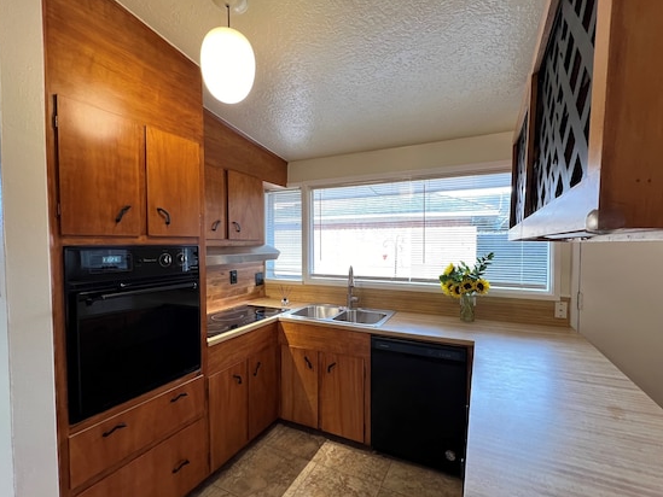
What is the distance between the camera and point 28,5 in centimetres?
110

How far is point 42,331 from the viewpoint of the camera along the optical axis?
112 cm

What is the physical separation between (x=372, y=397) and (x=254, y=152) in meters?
2.15

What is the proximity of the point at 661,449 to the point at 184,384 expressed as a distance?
1.93 m

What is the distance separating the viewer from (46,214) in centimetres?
113

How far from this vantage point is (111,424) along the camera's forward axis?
131cm

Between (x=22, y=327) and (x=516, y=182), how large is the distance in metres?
2.20

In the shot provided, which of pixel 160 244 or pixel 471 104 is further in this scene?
pixel 471 104

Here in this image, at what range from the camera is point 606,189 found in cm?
30

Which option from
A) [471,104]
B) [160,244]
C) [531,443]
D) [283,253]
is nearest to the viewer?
[531,443]

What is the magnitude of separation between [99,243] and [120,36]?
93 centimetres

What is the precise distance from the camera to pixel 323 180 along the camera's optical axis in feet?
9.44

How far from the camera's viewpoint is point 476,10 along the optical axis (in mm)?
1212

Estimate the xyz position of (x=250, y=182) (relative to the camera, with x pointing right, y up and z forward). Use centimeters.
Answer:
(-67, 55, 254)

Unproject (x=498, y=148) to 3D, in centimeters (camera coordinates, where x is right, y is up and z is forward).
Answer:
(122, 72, 221)

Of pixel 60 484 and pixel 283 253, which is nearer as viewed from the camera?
pixel 60 484

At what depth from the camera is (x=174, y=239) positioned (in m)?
1.61

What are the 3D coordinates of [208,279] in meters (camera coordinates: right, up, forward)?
(-1.03, -0.26, 2.52)

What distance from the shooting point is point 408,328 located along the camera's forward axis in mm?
2044

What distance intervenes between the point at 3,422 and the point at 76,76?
134 cm

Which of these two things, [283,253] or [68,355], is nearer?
[68,355]

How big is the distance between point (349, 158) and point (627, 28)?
2522mm

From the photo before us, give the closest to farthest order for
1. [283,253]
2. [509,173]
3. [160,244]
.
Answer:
[160,244] → [509,173] → [283,253]
